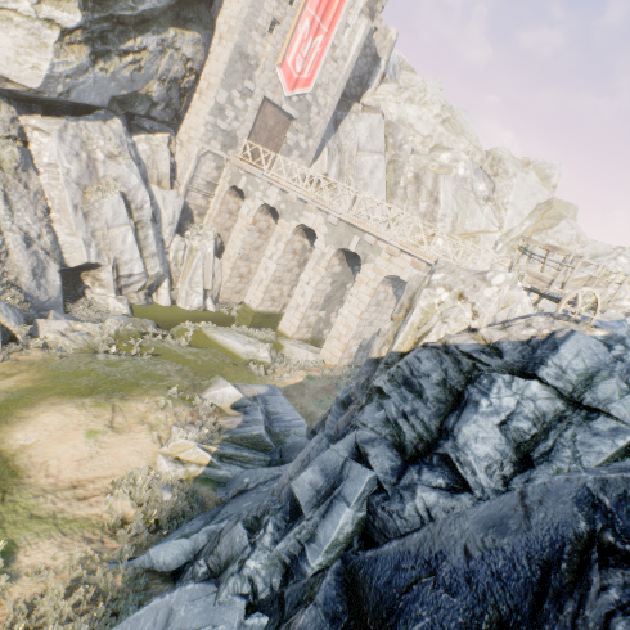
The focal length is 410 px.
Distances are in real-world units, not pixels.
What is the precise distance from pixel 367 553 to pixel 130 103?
22.6 m

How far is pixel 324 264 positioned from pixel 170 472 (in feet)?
41.8

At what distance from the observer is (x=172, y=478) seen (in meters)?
10.2

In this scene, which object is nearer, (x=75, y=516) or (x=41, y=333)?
(x=75, y=516)

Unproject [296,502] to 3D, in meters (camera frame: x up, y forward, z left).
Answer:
(-2.91, 6.49, 0.27)

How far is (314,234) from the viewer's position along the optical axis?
76.4ft

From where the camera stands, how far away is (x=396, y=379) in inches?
265

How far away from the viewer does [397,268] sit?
18.3 metres

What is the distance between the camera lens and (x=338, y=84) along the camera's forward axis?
27713mm

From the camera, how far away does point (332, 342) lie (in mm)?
20146

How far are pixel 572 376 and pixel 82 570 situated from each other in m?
8.73

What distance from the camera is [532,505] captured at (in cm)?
378

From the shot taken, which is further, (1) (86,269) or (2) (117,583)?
(1) (86,269)

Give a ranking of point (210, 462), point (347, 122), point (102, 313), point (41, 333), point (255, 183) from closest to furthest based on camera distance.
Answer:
point (210, 462) → point (41, 333) → point (102, 313) → point (255, 183) → point (347, 122)

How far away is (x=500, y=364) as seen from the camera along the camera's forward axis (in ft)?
19.8

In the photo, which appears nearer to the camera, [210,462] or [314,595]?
[314,595]

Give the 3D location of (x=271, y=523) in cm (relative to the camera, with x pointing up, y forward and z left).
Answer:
(-308, 616, 62)

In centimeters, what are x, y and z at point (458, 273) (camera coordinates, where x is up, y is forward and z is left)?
(87, 832, -296)

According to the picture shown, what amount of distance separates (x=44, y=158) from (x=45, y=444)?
41.9 ft

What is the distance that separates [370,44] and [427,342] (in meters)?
33.0

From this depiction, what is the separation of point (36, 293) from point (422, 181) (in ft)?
95.8

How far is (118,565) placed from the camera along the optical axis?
7926 mm

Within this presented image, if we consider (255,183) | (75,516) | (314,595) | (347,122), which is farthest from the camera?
(347,122)
